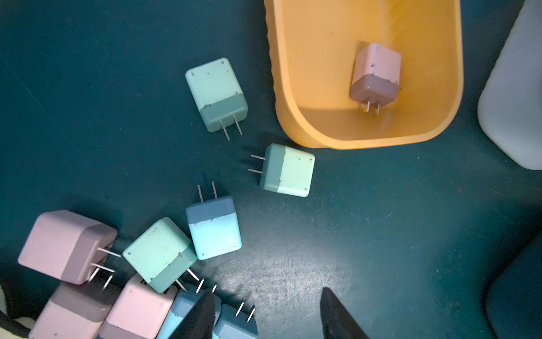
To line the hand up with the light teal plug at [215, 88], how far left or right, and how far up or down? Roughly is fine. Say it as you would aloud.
Four centimetres to the left, eight centimetres up
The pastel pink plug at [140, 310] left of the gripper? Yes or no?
Yes
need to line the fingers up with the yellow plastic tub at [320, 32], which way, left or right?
Right
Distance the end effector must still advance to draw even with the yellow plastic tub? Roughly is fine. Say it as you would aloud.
Eighteen centimetres
